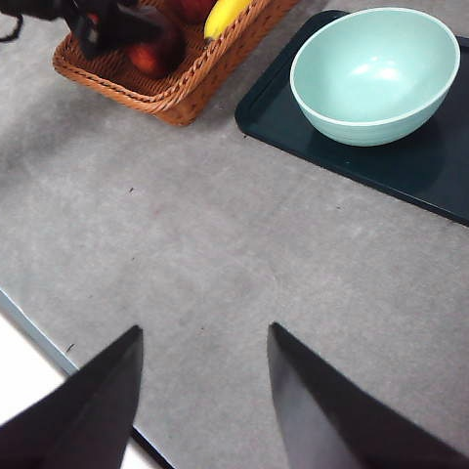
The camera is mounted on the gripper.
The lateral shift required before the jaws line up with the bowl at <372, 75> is 0.15 m right.
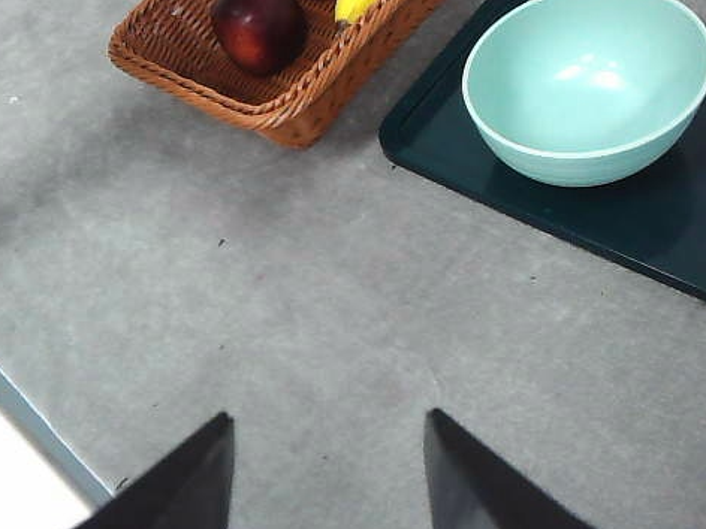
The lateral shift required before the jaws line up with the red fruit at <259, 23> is 0.05 m left.
